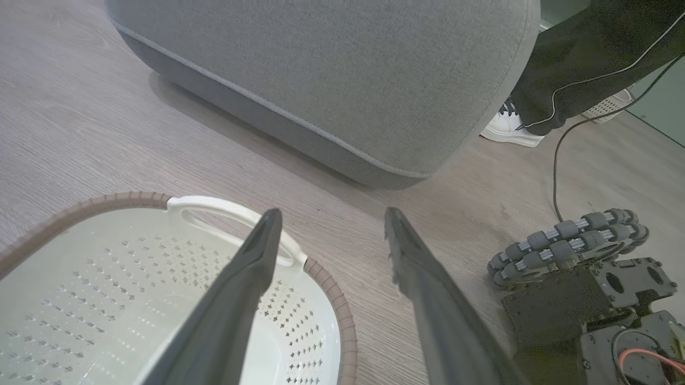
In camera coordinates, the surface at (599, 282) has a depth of 26.6 centimeters.
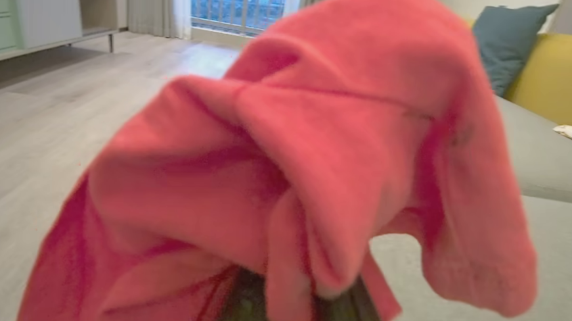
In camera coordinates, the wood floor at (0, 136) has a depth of 118.3 centimeters.
